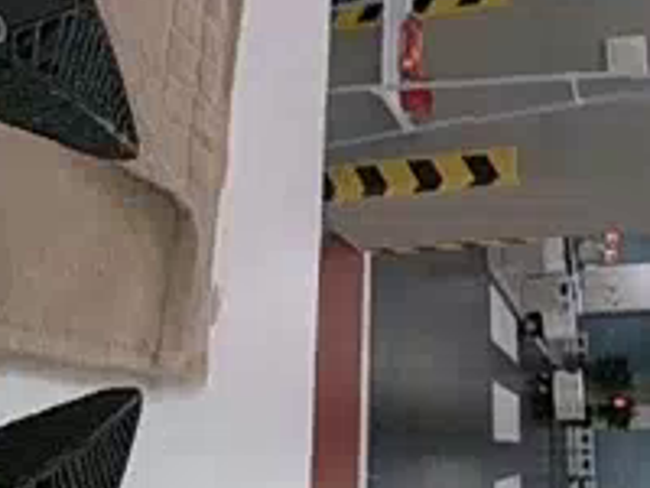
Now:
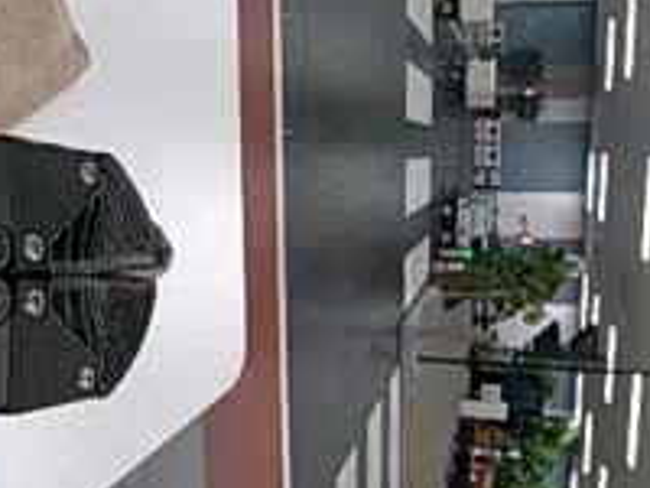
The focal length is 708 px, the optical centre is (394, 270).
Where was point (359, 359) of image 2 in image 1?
out of view
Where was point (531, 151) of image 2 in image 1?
[627, 459]
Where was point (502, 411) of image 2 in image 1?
out of view
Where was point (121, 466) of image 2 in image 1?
out of view
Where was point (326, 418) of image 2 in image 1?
out of view
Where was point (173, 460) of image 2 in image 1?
out of view
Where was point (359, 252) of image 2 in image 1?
out of view
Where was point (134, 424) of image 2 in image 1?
out of view
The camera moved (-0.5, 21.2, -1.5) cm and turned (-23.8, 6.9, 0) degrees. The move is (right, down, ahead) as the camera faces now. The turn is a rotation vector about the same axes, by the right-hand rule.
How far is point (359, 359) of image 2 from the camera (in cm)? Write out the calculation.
Same point in image 1: out of view, so can't triangulate
Estimated depth ≈ 506.3 cm
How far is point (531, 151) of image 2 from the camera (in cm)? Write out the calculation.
Same point in image 1: (627, 459)
Lens distortion: small
Without the rotation = (627, 459) rotated by (23.8, -6.9, 0) degrees = (531, 158)
Parallax in y = 158 - 151 = 7 px, too small to triangulate
Estimated depth ≈ 1445.7 cm
